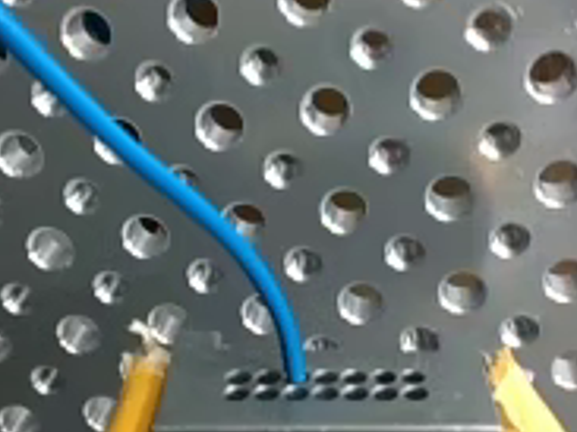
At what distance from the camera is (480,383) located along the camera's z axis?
0.392 feet

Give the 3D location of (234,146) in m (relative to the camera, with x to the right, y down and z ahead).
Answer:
(-0.010, -0.013, 0.179)

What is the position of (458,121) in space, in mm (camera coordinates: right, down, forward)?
(31, -17, 171)

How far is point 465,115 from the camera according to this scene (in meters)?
0.171

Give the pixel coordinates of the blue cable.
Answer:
(115, 143)

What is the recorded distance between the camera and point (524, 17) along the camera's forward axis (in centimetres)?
16.3

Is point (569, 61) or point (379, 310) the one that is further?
point (379, 310)

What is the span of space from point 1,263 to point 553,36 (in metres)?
0.116

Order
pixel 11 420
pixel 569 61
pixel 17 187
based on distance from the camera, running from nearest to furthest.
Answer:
pixel 569 61, pixel 17 187, pixel 11 420

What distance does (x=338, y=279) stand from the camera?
187 mm

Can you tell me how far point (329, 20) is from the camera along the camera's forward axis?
0.167 m

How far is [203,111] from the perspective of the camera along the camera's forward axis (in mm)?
177

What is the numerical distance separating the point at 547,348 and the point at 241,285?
0.062 m

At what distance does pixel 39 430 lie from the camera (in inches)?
8.30

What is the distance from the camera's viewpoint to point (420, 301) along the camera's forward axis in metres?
0.187

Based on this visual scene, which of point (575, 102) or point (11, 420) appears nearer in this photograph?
point (575, 102)

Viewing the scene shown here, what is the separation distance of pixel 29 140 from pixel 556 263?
0.345ft

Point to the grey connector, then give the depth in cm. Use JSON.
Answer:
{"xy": [332, 398], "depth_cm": 11.8}

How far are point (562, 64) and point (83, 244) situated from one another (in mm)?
98
